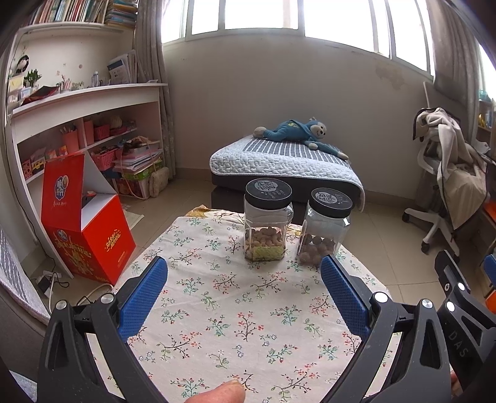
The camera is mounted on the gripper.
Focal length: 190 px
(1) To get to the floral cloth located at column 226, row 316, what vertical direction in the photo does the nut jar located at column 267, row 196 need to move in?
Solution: down
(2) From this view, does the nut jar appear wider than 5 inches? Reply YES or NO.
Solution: NO
